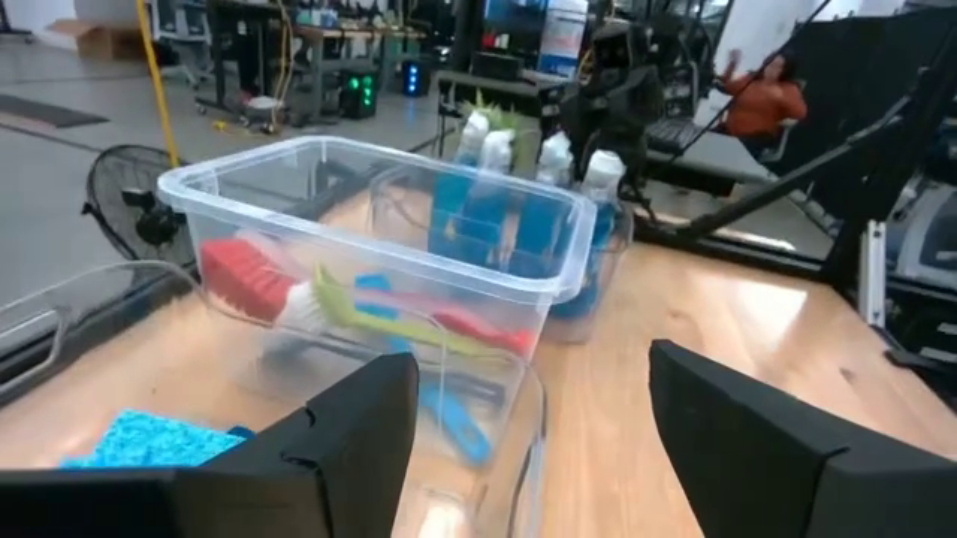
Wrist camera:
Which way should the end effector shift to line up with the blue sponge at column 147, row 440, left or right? left
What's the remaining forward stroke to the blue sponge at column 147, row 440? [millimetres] roughly 82 millimetres
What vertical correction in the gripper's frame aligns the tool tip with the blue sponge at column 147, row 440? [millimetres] down by 90 millimetres
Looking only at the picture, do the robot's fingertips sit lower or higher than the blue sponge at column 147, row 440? higher
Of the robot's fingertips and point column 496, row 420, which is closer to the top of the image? the robot's fingertips
